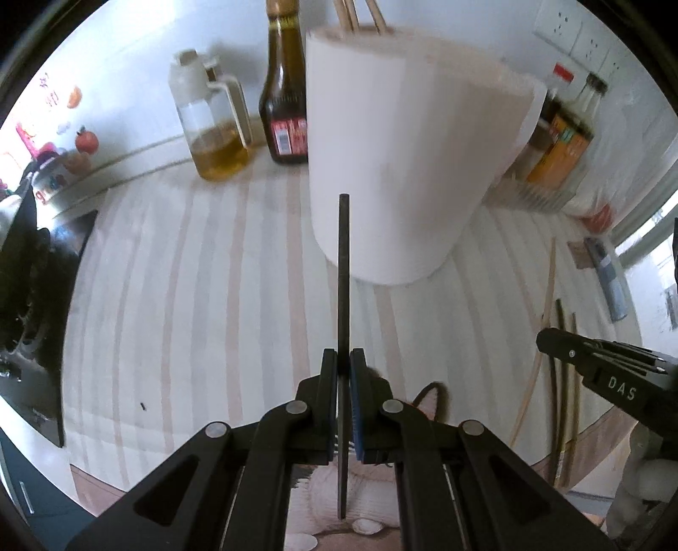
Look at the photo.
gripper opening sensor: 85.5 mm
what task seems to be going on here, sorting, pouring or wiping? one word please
sorting

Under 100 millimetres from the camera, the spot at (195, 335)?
nope

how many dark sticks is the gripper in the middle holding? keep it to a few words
just one

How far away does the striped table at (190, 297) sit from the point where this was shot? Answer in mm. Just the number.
243

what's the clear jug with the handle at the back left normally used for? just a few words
holding and pouring liquid

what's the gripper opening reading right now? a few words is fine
85.5 mm

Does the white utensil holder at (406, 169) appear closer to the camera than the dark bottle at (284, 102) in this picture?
yep

